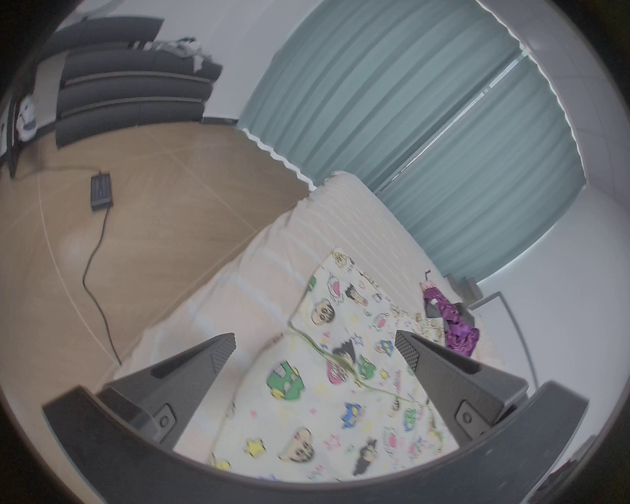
**which one is more distant the surface at (249,220) or the surface at (418,132)
1: the surface at (418,132)
2: the surface at (249,220)**
1

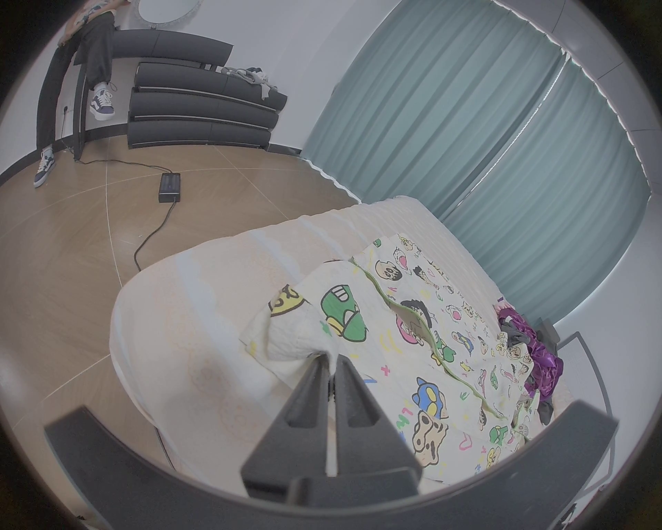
**which one is more distant the surface at (473,331) or the surface at (211,314)
1: the surface at (211,314)
2: the surface at (473,331)**
2

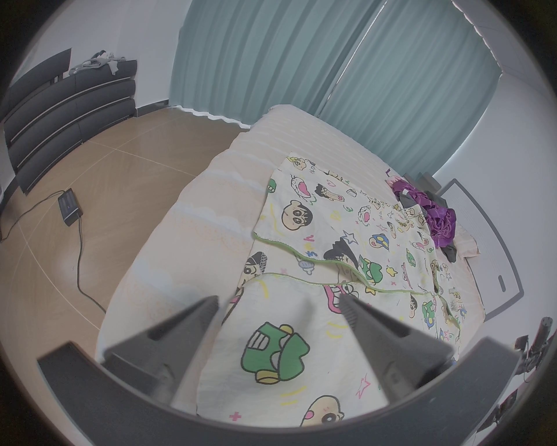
**which one is more distant the surface at (223,357) or the surface at (171,175)
1: the surface at (223,357)
2: the surface at (171,175)**
2

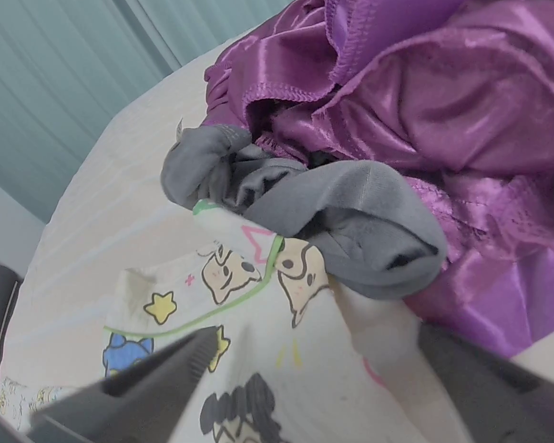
**which one is more distant the surface at (345,186) or the surface at (241,281)
1: the surface at (345,186)
2: the surface at (241,281)**
2

